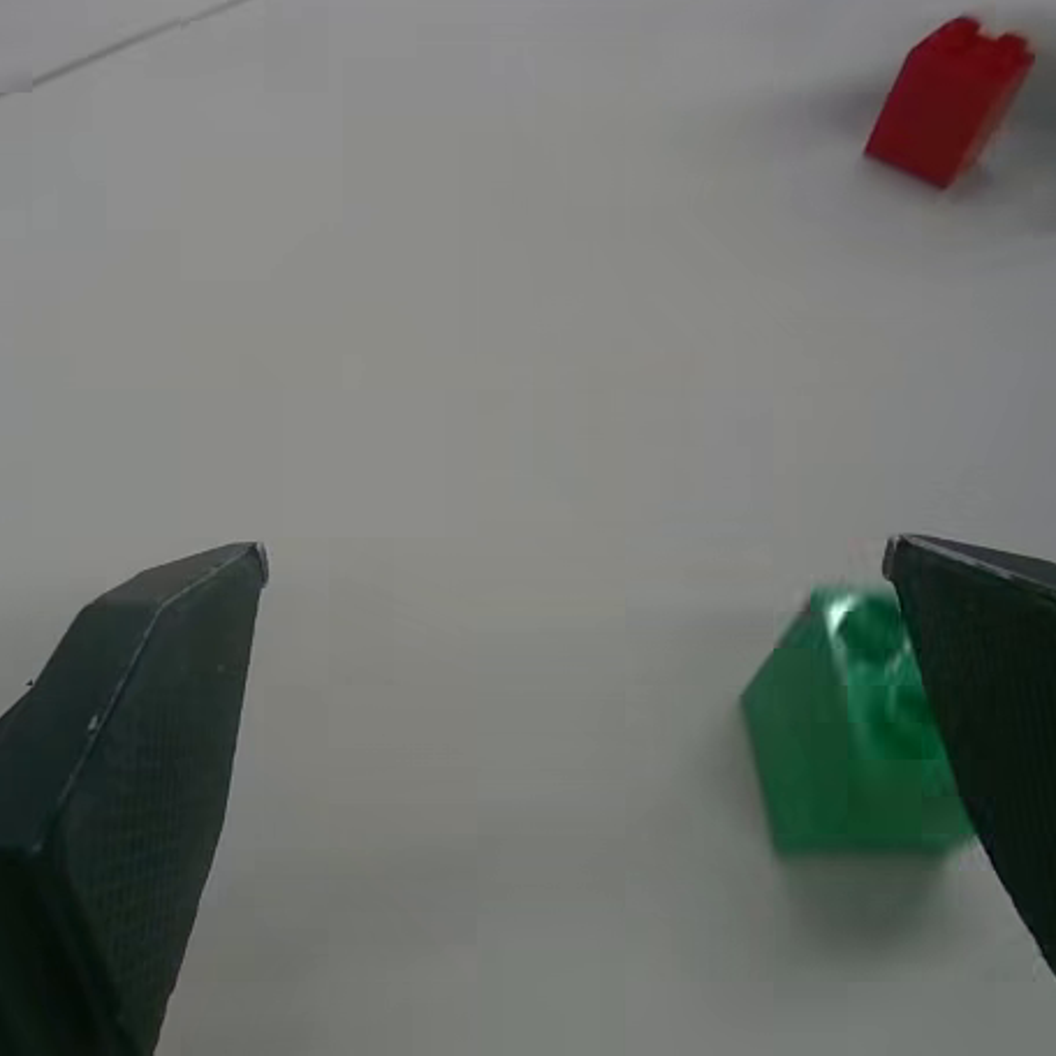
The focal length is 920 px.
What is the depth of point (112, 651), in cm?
6.9
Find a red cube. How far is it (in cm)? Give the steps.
Location: (957, 82)
Opposite edges: (912, 174), (983, 33)
Apparent size = sqrt((983 - 912)^2 + (174 - 33)^2) = 158 px
Real size ≈ 4.9 cm
Depth = focal length * real size / apparent size = 920 * 4.9 / 158 = 28.5 cm
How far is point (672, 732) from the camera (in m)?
0.16
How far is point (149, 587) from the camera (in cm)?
8.0
